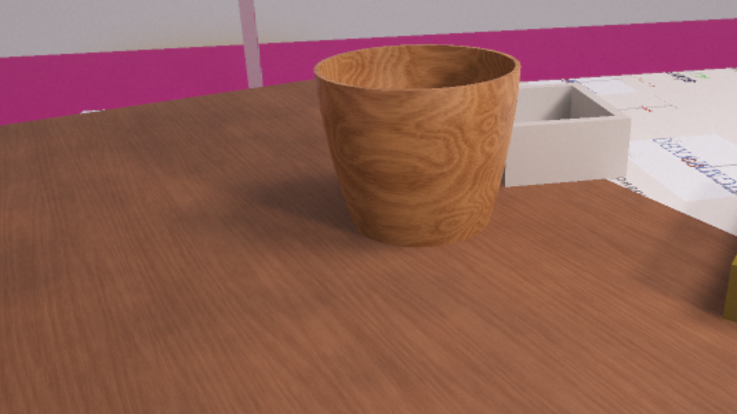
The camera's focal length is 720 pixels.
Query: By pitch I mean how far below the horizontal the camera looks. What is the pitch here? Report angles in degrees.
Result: Approx. 24°
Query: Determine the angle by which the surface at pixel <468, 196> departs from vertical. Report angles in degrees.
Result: Approx. 12°
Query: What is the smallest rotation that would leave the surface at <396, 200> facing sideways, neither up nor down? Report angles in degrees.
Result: Approx. 12°
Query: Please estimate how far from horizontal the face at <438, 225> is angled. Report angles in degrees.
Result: Approx. 76°
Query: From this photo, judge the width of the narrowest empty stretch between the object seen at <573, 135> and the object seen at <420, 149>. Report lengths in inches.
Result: Approx. 0.7 inches
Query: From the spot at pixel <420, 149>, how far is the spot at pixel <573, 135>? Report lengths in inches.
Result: Approx. 5.2 inches
